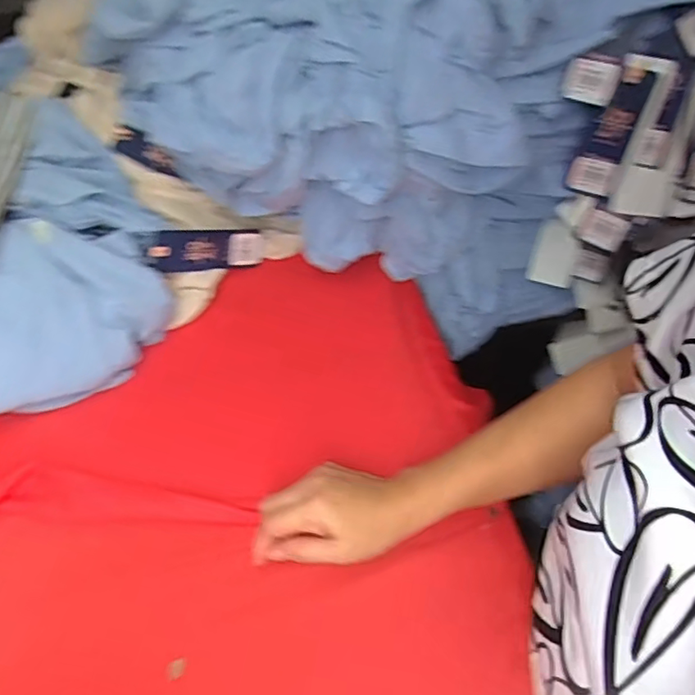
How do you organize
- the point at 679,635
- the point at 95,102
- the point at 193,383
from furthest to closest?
the point at 95,102 > the point at 193,383 > the point at 679,635

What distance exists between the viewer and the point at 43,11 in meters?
0.68

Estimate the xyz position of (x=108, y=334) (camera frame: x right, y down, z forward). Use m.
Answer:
(-0.217, -0.012, 0.522)

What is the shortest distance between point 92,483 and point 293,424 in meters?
0.18

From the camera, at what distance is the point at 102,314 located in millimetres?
527

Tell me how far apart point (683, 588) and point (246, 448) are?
356 millimetres

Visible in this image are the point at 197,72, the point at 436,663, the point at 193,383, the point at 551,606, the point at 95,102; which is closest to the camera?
the point at 551,606

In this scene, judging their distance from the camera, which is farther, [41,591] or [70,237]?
[70,237]

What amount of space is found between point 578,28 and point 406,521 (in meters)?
0.42

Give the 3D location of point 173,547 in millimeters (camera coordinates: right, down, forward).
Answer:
(-140, 161, 461)

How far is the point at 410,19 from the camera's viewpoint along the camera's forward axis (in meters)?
0.45

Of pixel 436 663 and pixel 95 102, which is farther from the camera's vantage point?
pixel 95 102

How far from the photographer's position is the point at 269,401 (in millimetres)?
532

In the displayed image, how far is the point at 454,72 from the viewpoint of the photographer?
0.47 meters

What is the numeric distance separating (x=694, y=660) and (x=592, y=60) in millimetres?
447

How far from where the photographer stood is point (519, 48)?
0.47 m

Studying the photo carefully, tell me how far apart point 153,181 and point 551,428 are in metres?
0.47

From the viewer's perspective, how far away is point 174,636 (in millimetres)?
428

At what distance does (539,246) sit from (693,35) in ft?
0.84

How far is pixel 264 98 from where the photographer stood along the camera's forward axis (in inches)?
19.45

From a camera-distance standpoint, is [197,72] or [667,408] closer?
[667,408]

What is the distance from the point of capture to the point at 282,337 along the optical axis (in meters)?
0.56

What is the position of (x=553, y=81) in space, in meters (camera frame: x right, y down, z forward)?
(0.176, -0.227, 0.491)
